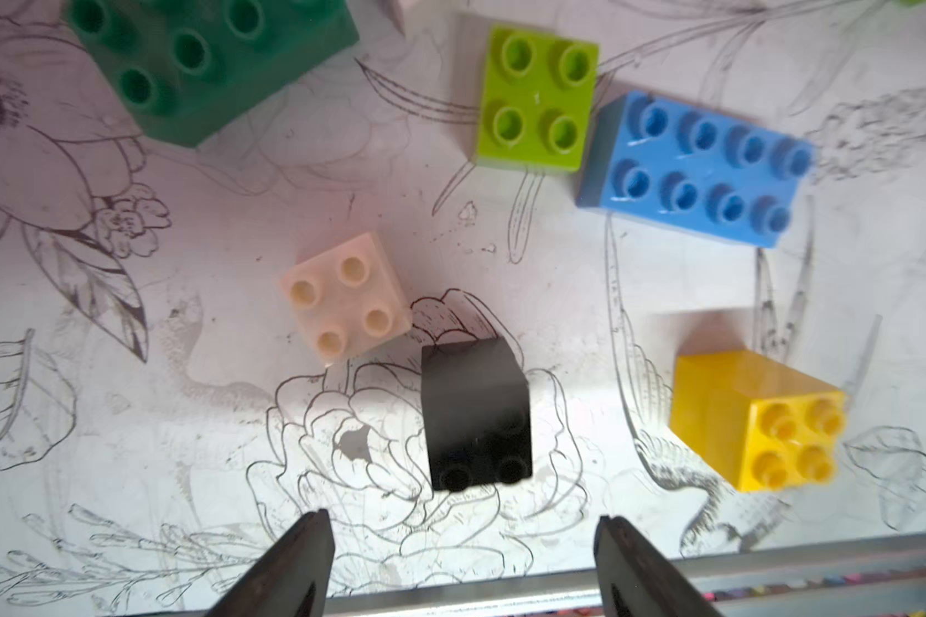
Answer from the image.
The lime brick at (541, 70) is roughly 3.1 centimetres across.
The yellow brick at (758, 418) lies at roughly 11.7 centimetres from the camera.
